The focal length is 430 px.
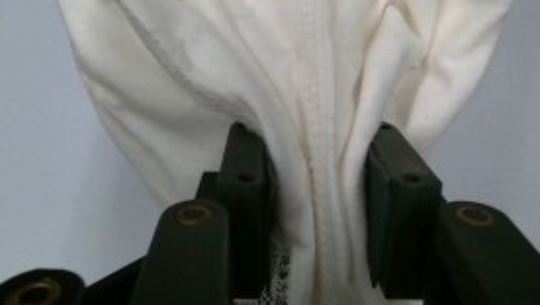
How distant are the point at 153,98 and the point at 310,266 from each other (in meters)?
0.05

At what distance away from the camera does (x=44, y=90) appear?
30.4cm

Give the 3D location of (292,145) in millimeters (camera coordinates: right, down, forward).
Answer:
(5, -2, 92)

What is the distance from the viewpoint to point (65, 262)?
0.952 feet

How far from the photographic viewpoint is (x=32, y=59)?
0.31 m

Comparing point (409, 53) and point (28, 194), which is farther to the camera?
point (28, 194)

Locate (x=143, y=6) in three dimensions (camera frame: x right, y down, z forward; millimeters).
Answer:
(-28, -32, 94)

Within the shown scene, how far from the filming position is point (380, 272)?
8.5 cm

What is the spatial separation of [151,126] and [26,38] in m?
0.26

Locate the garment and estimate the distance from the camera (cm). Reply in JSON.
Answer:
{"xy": [315, 87], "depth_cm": 9.6}

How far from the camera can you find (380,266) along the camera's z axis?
3.33 inches

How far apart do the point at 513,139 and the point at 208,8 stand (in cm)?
23.5

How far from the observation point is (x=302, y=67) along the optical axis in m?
0.10

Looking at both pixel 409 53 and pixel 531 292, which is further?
pixel 409 53

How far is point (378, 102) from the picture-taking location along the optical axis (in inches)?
3.79

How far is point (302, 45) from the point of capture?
0.326ft

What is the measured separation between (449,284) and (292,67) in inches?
2.22

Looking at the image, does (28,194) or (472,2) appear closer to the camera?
(472,2)

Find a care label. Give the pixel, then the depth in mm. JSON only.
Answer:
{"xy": [280, 300], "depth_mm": 88}
